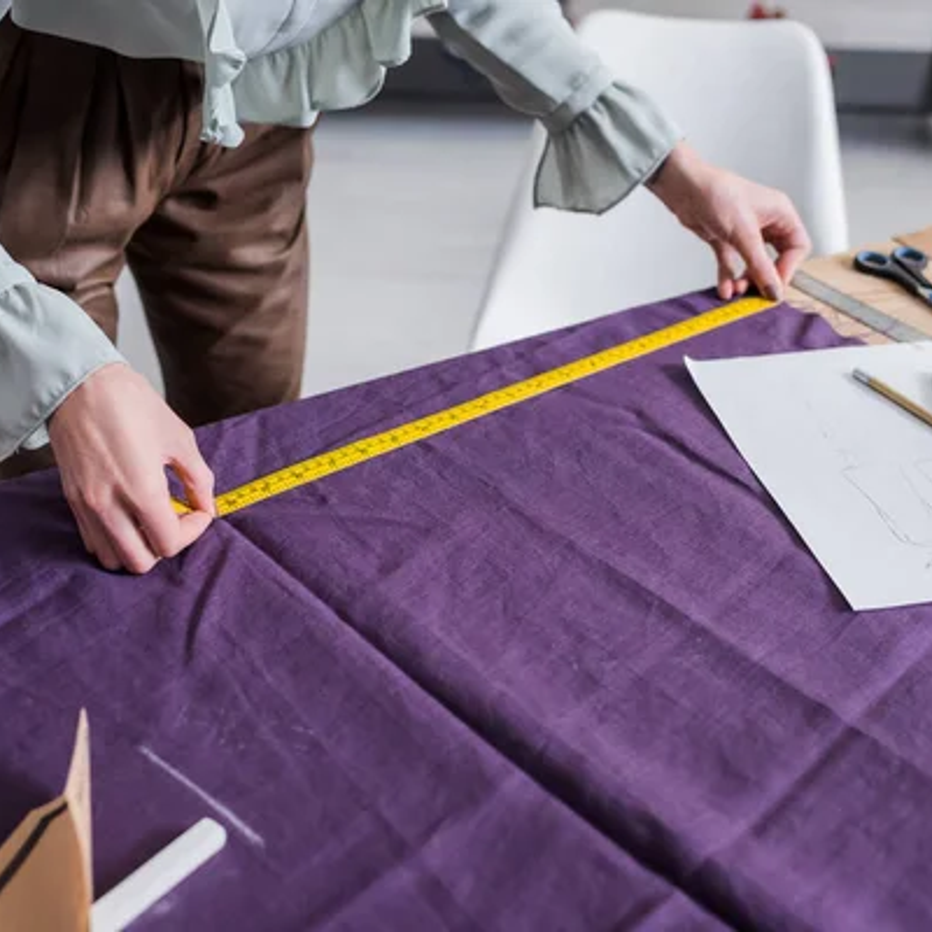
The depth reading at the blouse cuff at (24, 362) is 140 cm.
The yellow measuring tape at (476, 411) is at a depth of 160 cm.
